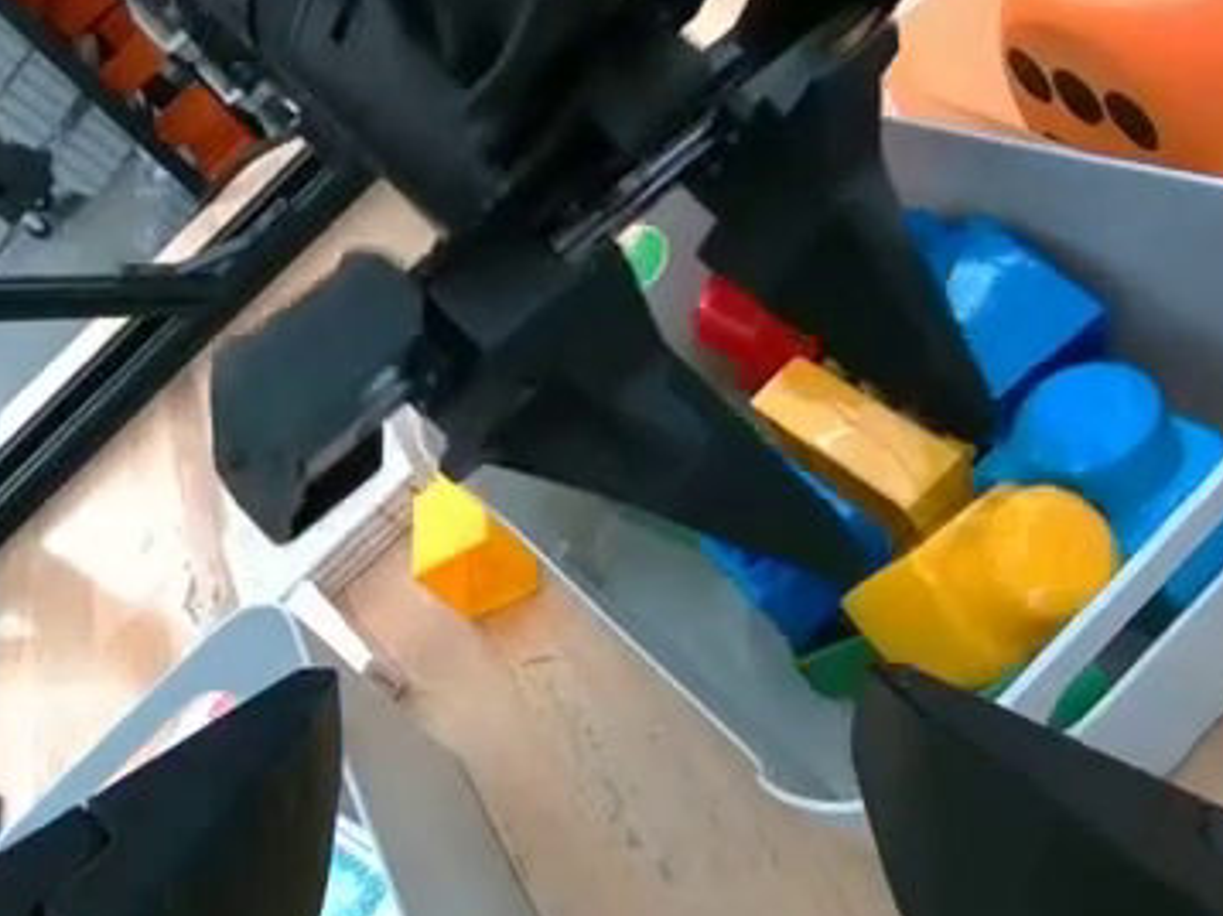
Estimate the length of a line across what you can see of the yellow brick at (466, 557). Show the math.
Physical size ≈ 4.7 cm
Edge pixels: (415, 506), (512, 603)
Apparent size = √((512 − 415)² + (603 − 506)²) = 137 px
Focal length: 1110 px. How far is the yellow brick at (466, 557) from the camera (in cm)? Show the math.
Depth = focal length × physical size / apparent size = 1110 × 4.7 / 137 = 38.1 cm
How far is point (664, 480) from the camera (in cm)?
20.6
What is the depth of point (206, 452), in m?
0.585
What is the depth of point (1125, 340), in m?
0.248
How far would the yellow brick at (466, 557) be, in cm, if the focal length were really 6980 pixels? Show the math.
Depth = focal length × physical size / apparent size = 6980 × 4.7 / 137 = 239.5 cm
